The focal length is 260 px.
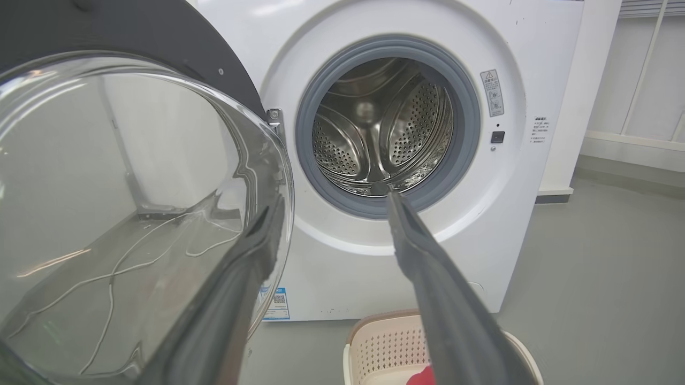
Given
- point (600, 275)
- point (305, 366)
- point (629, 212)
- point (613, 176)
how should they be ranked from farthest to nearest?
point (613, 176), point (629, 212), point (600, 275), point (305, 366)

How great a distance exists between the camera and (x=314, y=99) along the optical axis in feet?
1.503

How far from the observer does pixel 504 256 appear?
58.5 centimetres

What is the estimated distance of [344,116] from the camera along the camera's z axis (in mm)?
845

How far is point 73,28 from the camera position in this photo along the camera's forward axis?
0.180 m

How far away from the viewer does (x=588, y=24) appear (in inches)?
35.53

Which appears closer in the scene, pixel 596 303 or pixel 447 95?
pixel 447 95

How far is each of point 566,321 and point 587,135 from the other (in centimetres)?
132.0

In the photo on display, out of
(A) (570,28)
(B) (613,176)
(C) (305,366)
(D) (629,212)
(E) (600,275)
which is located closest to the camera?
(A) (570,28)

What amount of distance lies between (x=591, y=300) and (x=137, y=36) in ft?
3.626

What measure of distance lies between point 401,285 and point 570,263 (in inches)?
25.87

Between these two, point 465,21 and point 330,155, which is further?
point 330,155

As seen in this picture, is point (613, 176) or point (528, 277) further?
point (613, 176)

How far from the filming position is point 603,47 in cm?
93.6

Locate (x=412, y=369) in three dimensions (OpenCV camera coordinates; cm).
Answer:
(15.3, 40.0, 55.8)

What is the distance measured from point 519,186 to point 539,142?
90 mm

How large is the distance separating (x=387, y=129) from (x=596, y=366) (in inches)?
31.09

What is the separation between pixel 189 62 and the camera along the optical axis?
275mm

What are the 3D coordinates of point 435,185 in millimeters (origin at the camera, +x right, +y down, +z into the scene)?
(193, 1, 538)

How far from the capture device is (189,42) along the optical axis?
273mm

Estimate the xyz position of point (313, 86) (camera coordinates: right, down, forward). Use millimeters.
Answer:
(-48, -171, 454)

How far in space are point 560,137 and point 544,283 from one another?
2.157 ft

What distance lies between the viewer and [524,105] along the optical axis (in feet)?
1.485
